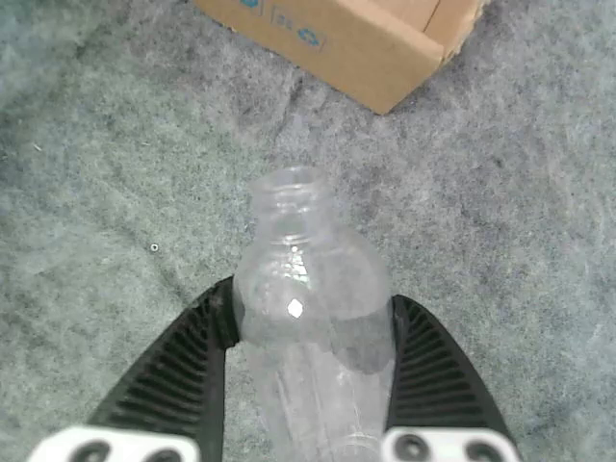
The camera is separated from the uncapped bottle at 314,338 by 128 mm.
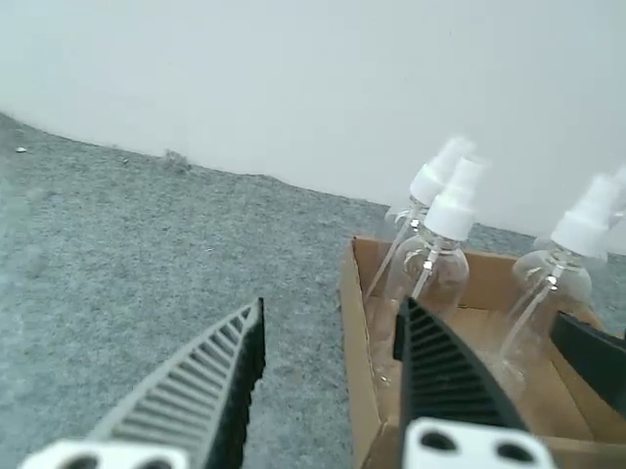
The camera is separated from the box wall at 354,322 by 272 mm.
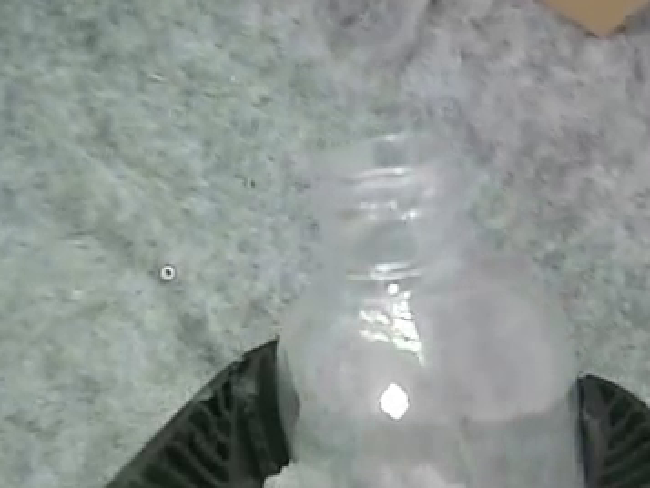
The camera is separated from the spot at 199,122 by 172 mm.
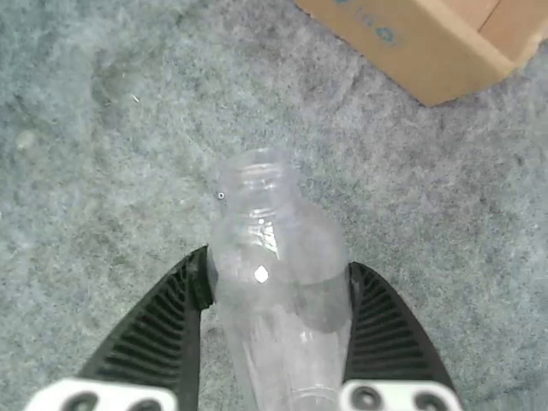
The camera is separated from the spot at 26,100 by 162 mm.
